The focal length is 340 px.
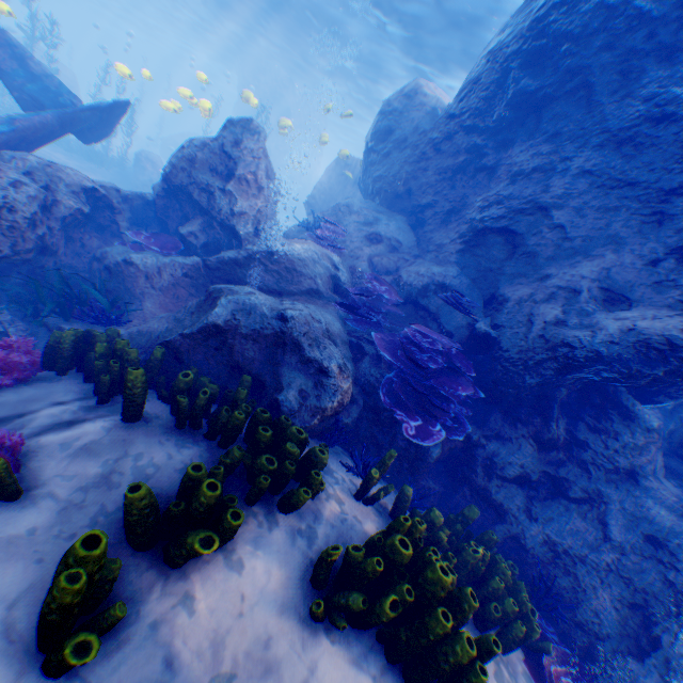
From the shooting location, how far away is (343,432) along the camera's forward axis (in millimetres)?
5406

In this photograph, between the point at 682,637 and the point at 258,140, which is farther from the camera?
the point at 258,140

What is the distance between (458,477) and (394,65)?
24385 mm

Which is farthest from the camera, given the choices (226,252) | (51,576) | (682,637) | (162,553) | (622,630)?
(226,252)

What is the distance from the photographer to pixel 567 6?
607 centimetres

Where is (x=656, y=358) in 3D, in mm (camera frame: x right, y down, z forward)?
(3957, 208, 4285)

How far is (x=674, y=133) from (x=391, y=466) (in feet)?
22.5

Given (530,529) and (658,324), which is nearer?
(658,324)

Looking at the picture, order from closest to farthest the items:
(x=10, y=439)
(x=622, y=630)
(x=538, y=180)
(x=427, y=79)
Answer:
(x=10, y=439) < (x=622, y=630) < (x=538, y=180) < (x=427, y=79)

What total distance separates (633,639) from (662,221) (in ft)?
19.0

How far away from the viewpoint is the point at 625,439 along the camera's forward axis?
204 inches

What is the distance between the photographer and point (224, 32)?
101 ft

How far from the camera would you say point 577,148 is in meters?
6.21

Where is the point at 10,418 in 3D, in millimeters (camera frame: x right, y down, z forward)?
(-3193, 746, 3291)

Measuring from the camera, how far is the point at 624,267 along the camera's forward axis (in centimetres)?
532

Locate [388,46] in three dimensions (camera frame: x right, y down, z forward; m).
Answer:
(2.63, -16.36, 18.94)

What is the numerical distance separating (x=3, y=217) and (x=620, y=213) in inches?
391

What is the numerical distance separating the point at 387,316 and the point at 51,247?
268 inches

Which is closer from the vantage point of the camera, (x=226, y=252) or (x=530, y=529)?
(x=530, y=529)

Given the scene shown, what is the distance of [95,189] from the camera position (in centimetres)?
739

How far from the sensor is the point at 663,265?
4.97 m

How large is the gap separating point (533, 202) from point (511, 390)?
3812 mm

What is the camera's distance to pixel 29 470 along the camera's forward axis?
9.15ft
